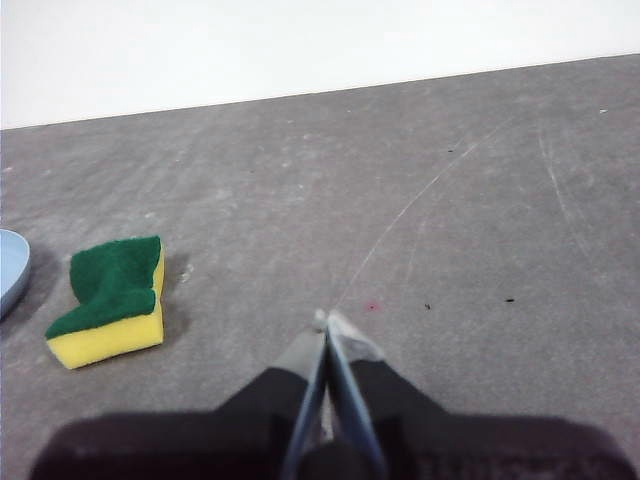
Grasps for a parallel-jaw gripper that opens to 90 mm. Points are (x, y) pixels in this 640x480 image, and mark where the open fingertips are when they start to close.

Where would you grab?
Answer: [[62, 313], [181, 284]]

